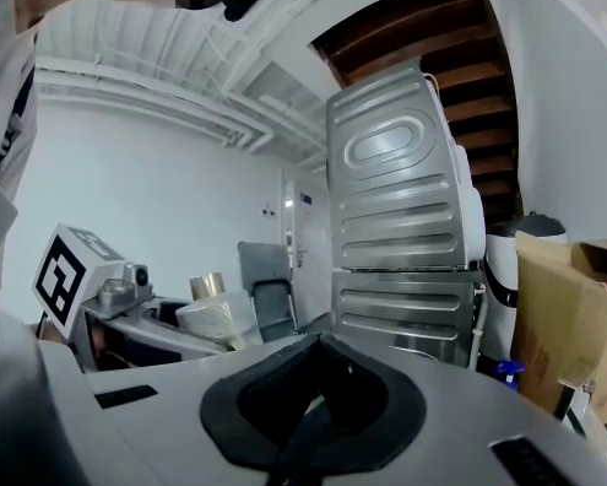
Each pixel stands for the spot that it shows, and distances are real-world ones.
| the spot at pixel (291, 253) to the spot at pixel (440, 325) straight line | 6.4 ft. |
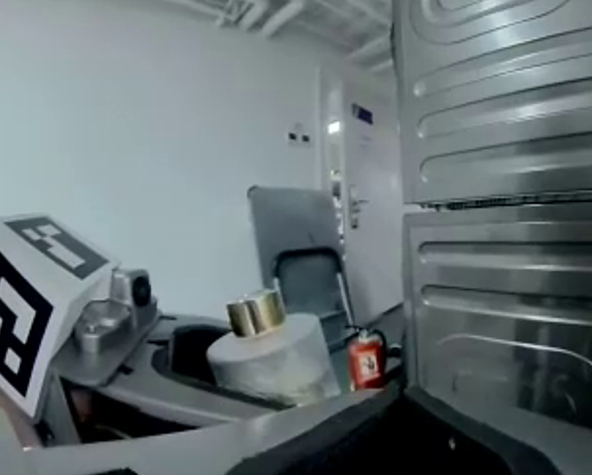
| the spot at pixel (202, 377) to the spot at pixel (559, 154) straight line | 1.8 ft. |
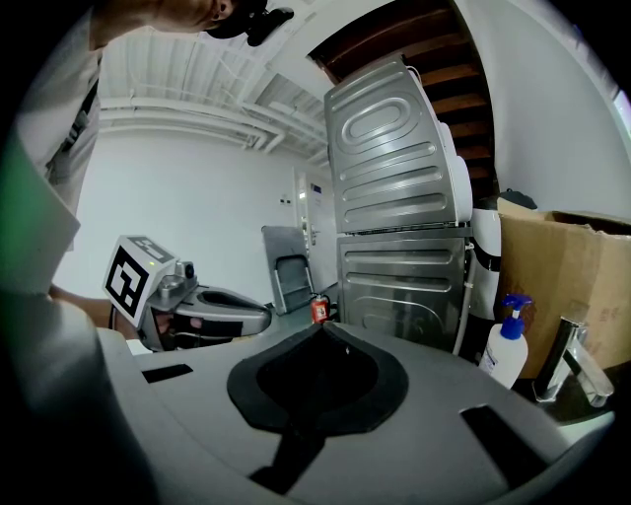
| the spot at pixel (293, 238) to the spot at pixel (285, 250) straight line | 0.7 ft. |
